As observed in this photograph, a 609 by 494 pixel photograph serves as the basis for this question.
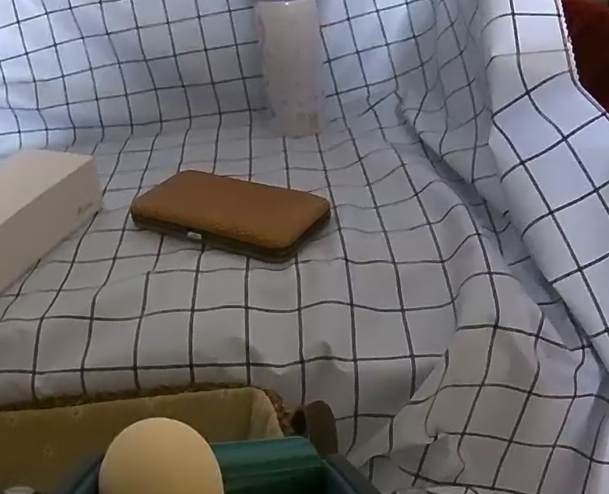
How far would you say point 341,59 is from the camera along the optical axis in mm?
620

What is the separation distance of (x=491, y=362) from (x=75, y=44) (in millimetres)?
537

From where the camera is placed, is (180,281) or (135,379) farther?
(180,281)

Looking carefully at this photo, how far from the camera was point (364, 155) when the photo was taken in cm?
52.9

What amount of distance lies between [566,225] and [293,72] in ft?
1.062

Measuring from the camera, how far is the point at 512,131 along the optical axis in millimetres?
366

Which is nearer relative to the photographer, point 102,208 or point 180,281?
point 180,281

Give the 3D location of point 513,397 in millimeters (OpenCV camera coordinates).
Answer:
(134, 90, 342)

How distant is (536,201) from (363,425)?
17.7 cm

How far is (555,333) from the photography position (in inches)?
13.10

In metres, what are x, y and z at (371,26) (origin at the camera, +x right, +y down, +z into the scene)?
(0.078, -0.243, 0.608)

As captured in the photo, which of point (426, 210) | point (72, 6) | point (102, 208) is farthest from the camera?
point (72, 6)

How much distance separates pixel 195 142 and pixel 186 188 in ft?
0.461

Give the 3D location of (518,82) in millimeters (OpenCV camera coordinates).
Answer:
(141, -109, 352)

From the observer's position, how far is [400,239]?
16.52 inches

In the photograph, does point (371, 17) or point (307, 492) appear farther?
point (371, 17)

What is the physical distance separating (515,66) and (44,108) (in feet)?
1.620

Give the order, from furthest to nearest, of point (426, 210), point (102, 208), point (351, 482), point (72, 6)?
point (72, 6), point (102, 208), point (426, 210), point (351, 482)

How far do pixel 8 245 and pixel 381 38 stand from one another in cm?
43.9

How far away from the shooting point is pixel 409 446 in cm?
32.3

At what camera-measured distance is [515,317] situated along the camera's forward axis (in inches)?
13.02

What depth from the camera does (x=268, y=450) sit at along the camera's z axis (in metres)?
0.123

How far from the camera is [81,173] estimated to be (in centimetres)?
45.9
